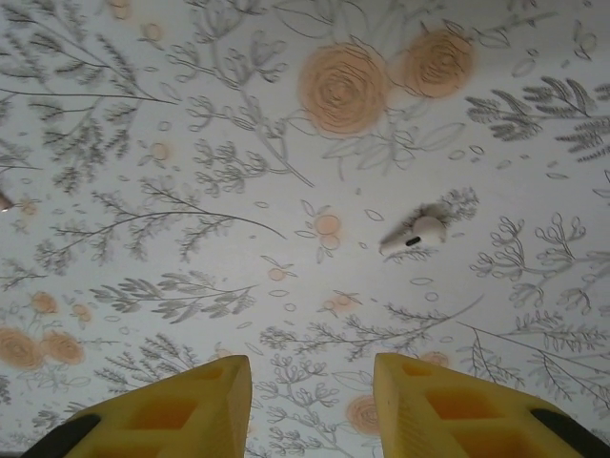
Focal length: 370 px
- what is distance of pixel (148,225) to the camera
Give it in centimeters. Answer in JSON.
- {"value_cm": 20.9}
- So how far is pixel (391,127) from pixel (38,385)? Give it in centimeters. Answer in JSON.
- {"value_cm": 31.8}
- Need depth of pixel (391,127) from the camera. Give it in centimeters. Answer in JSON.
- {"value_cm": 16.9}
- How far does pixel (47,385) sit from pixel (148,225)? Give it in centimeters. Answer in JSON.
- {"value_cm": 17.8}
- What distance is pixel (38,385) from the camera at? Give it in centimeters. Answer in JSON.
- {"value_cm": 28.3}
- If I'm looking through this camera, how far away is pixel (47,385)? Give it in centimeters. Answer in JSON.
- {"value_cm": 28.1}
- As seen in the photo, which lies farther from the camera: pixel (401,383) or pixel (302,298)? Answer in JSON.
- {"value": "pixel (302,298)"}
